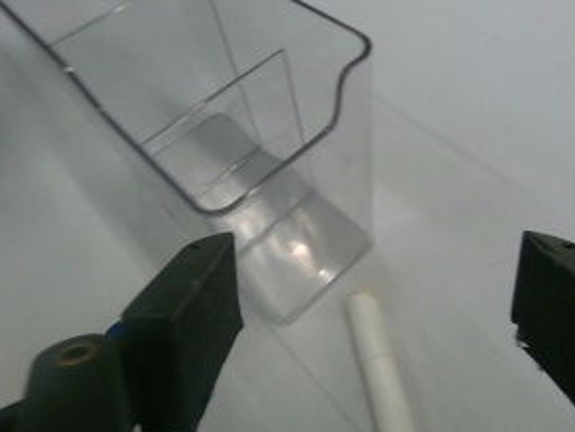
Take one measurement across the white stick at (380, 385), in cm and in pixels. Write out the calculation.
Real size ≈ 1.2 cm
Edge pixels: (369, 388), (399, 380)
Size in the image = sqrt((399 - 369)^2 + (388 - 380)^2) = 31 px
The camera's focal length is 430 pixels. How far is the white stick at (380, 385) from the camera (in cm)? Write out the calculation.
Distance = focal length * real size / size in the image = 430 * 1.2 / 31 = 16.6 cm
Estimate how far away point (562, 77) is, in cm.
23.7
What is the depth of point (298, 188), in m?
0.12
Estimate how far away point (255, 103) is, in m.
0.15
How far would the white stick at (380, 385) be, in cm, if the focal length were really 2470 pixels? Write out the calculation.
Distance = focal length * real size / size in the image = 2470 * 1.2 / 31 = 95.6 cm
